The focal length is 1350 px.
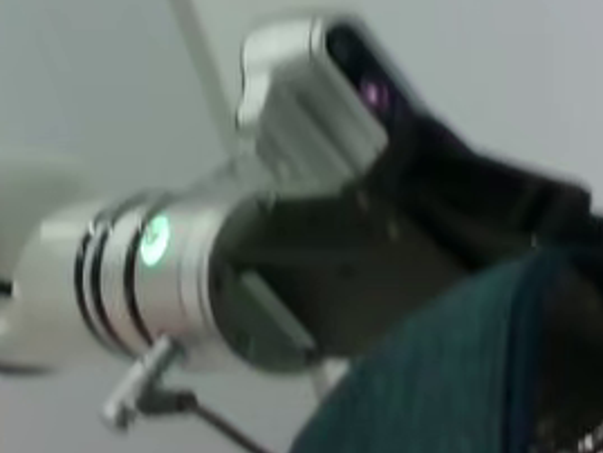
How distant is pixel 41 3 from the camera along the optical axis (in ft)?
4.461

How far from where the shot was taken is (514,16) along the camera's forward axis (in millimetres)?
831

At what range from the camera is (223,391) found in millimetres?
1382

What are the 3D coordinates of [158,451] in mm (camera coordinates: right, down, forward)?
(-144, 225, 1368)

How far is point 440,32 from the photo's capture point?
2.997 feet

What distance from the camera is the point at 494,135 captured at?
2.960 feet

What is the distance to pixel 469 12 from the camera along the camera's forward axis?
2.862ft

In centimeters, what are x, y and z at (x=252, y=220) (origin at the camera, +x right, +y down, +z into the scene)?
(-1.5, -0.2, 41.4)

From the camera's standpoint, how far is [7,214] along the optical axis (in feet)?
1.633

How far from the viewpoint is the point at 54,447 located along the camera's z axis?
1349 mm

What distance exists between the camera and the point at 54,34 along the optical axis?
1.361m
